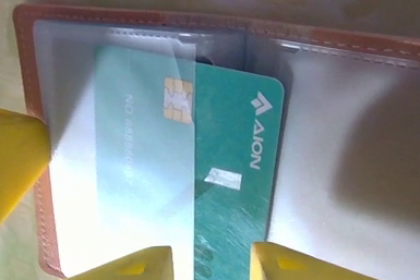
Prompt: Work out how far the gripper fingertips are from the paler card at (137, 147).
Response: Looks like 4.0 cm.

